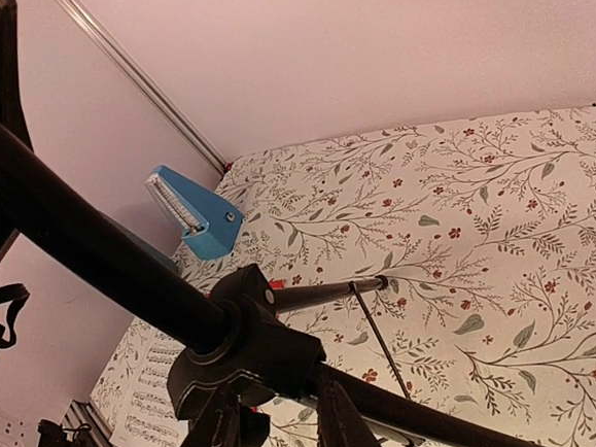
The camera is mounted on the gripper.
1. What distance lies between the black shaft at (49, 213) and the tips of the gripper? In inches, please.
3.2 inches
